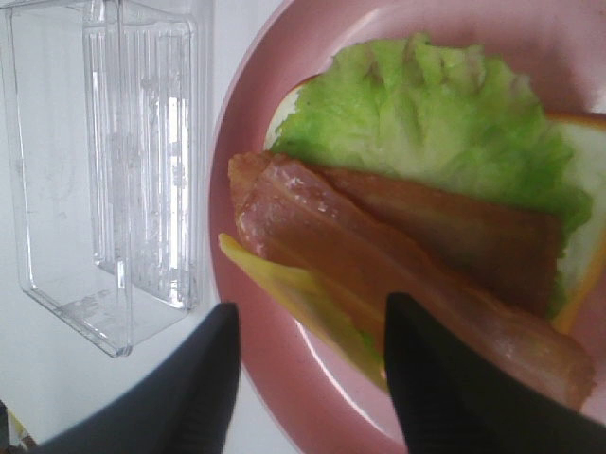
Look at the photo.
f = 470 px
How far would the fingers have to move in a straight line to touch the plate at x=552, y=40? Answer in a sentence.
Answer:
From the end effector fingertips to the plate it is 11.2 centimetres.
